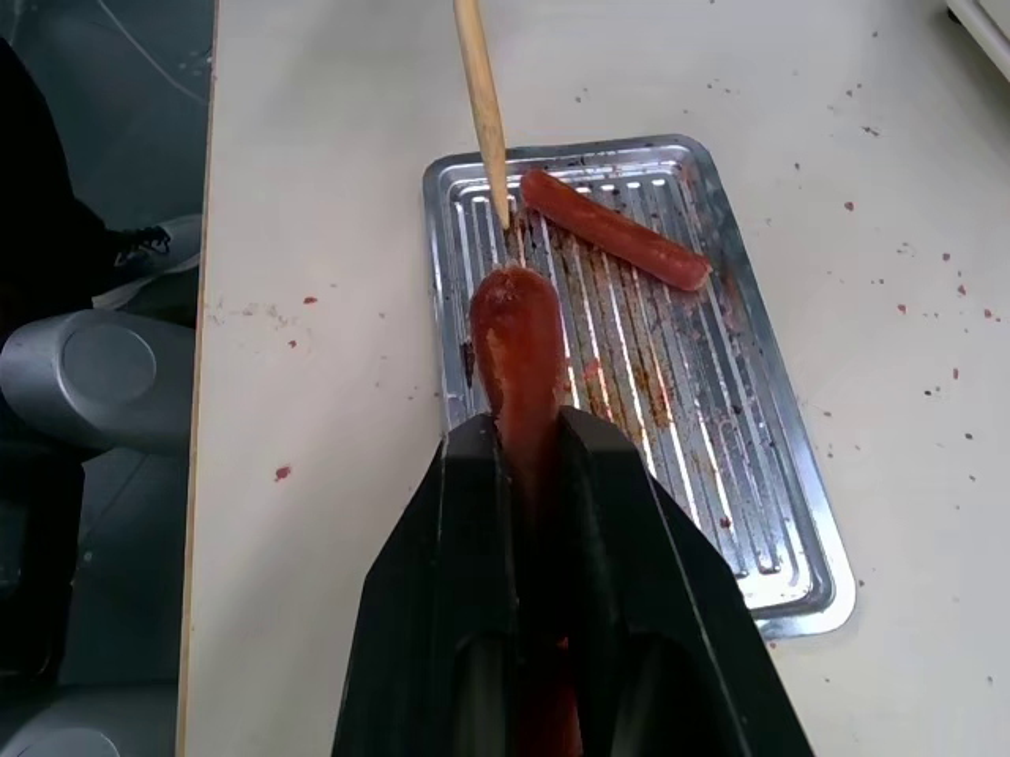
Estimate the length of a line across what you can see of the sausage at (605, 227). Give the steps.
Actual span ≈ 8.9 cm
Opposite edges: (521, 183), (704, 280)
Span in the image = sqrt((704 - 521)^2 + (280 - 183)^2) = 207 px
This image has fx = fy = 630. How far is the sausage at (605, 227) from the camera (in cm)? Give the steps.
Depth = focal length * actual span / span in the image = 630 * 8.9 / 207 = 27.1 cm
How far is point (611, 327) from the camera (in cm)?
26.1
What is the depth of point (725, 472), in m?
0.237
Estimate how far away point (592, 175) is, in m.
0.290
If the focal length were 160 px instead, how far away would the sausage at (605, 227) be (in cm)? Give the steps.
Depth = focal length * actual span / span in the image = 160 * 8.9 / 207 = 6.9 cm
